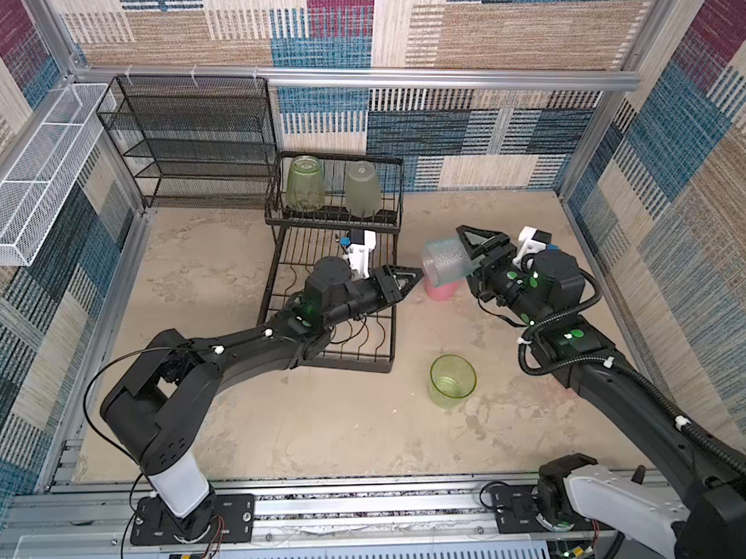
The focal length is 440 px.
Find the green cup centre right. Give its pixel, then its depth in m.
(453, 378), 0.895 m
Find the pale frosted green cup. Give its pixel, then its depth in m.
(363, 177), 0.856 m
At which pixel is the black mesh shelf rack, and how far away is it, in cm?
(190, 141), 112.8 cm
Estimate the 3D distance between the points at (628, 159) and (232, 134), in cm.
93.2
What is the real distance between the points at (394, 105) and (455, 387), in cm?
65.2
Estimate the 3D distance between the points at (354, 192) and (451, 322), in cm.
36.3
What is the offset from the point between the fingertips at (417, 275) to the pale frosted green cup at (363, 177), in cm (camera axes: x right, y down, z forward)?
-9.4, -18.5, 5.2
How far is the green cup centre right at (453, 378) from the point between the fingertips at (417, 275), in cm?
25.1
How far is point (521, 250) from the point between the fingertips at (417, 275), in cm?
18.1
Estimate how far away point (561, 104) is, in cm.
106.8
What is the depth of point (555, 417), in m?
0.856
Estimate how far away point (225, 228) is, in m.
1.172
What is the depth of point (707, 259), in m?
0.796
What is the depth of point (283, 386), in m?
0.907
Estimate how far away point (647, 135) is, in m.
0.941
